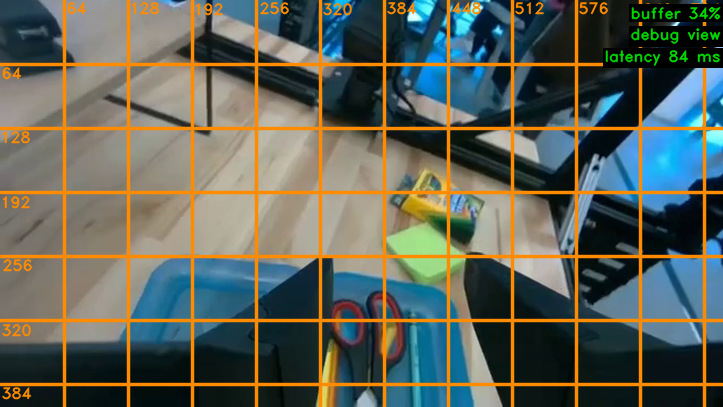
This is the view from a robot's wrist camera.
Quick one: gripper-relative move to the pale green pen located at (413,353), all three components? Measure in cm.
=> 3.7 centimetres right; 20.2 centimetres down; 19.2 centimetres forward.
